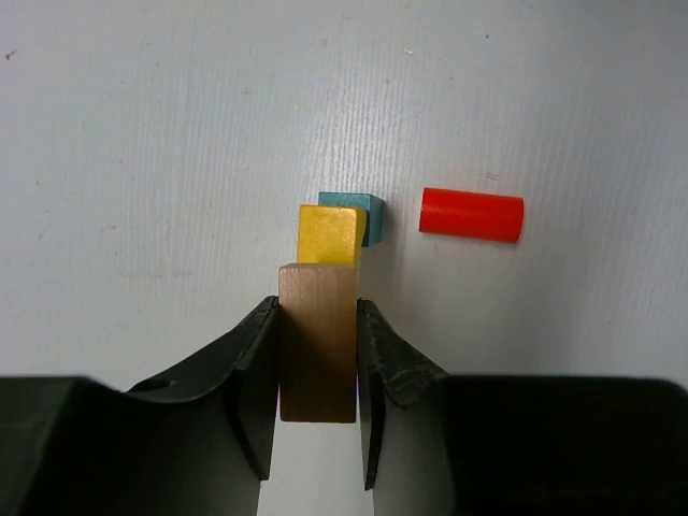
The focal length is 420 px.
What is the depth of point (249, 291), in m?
0.264
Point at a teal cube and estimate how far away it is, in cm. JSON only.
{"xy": [373, 204], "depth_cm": 20.6}
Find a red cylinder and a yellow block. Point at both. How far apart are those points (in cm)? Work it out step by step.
Red cylinder: at (449, 212), depth: about 21.5 cm
Yellow block: at (330, 231), depth: about 17.3 cm
Offset in the image plane: about 6.2 cm
Depth offset = 21.5 - 17.3 = 4.2 cm
Total distance = sqrt(offset in the image plane^2 + depth offset^2) = sqrt(6.2^2 + 4.2^2) = 7.5 cm
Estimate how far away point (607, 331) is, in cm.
22.2
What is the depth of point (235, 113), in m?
0.257
